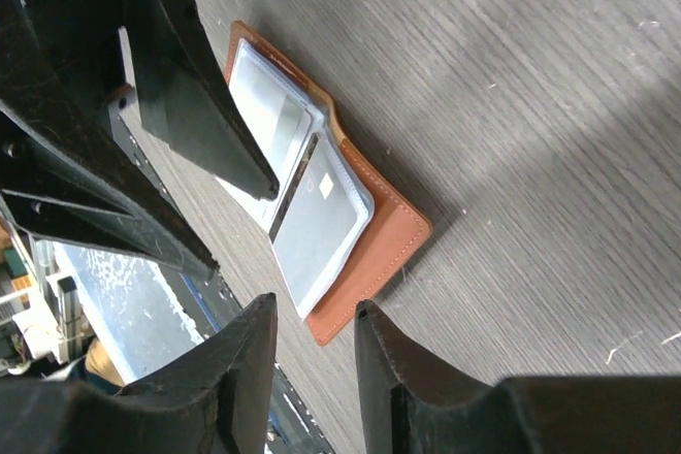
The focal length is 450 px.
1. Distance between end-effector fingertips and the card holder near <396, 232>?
Approx. 2.5 in.
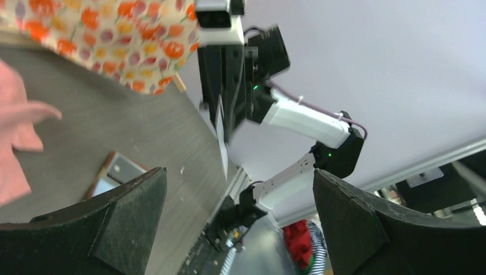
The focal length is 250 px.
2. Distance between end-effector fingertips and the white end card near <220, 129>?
Approx. 5.8 in.
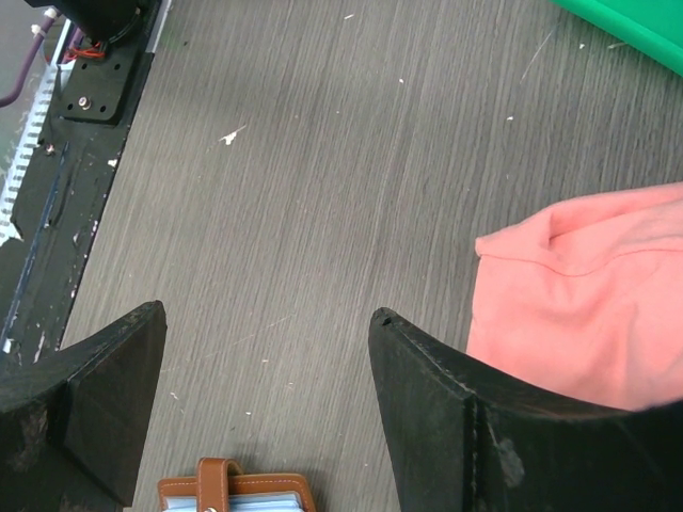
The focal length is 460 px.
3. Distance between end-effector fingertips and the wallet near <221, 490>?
Approx. 6.3 in.
